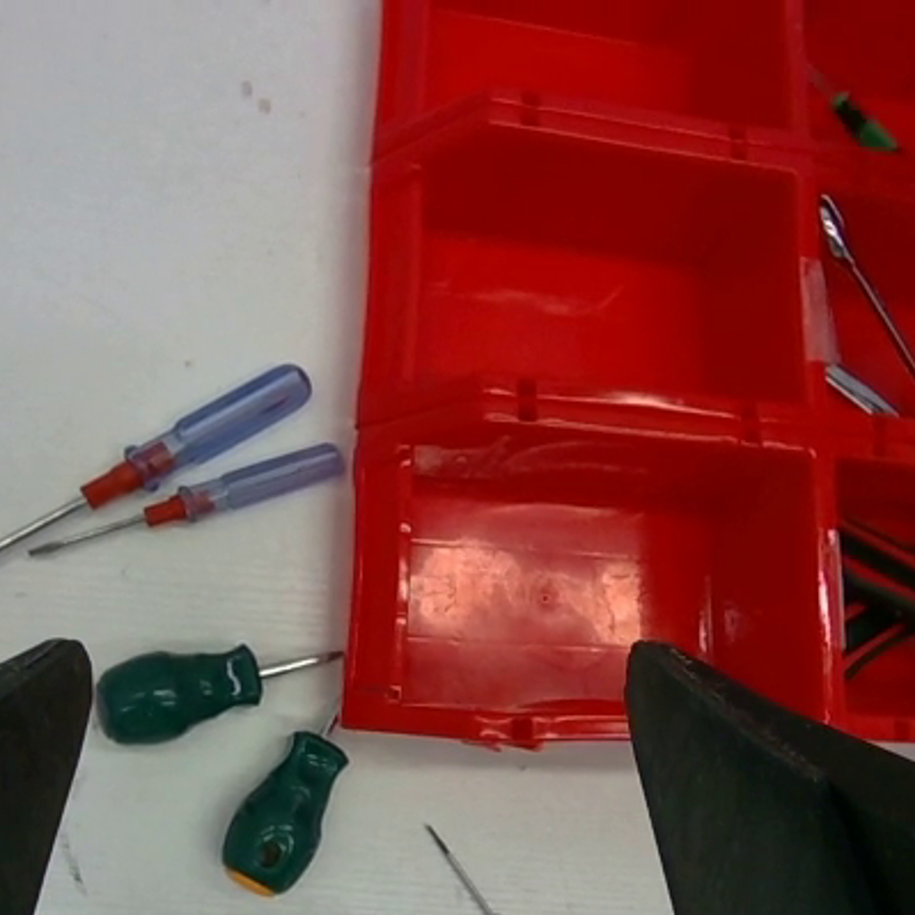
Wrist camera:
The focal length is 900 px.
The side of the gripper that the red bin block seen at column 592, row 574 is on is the right.
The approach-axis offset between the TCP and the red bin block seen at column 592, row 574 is 16.4 cm.
